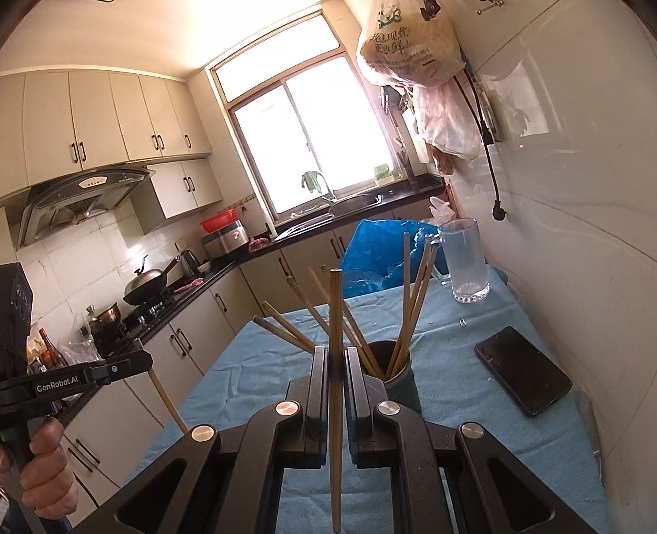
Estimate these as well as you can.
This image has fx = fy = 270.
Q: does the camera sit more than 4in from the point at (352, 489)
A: yes
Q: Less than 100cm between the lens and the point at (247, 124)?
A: no
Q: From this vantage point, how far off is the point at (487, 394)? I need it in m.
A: I'd estimate 0.277m.
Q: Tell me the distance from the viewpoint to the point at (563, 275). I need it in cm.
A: I'd estimate 36.9cm.
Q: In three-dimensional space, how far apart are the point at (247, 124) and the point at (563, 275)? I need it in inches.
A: 96.1in
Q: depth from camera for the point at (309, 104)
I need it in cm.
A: It's about 192.5cm away.
